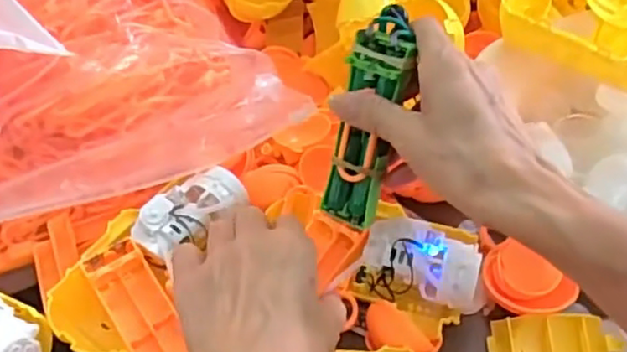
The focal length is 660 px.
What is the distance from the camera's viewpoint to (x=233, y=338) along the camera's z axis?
28.3cm

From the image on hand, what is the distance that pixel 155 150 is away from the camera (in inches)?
17.54

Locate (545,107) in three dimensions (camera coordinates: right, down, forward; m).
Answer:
(0.159, -0.047, 0.451)

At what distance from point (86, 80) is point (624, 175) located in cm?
33.7

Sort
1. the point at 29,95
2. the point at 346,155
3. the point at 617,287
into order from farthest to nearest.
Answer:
the point at 29,95, the point at 346,155, the point at 617,287

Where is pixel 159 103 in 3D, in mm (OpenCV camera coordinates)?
(-103, -49, 446)

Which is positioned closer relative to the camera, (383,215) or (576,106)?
(383,215)

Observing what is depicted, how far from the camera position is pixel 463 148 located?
0.292 m

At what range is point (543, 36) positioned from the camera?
0.383 m

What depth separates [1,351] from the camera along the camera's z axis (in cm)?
34.0

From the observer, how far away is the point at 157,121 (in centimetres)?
44.5

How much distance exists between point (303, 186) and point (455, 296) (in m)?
0.119

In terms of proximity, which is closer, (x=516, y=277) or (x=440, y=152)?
(x=440, y=152)

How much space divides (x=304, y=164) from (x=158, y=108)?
0.106 m

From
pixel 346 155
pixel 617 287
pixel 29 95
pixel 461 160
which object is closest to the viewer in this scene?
pixel 617 287

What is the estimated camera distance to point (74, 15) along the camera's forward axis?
1.468 ft

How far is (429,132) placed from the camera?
312 mm

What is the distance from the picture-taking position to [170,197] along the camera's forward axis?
42.0 cm

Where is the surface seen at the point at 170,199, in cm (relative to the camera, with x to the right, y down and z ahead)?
(-9.0, 1.5, 41.9)

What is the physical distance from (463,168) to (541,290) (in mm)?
129

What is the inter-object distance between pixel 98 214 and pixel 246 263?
188 mm

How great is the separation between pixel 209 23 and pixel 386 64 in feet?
0.595

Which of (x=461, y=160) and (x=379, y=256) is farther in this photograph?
(x=379, y=256)
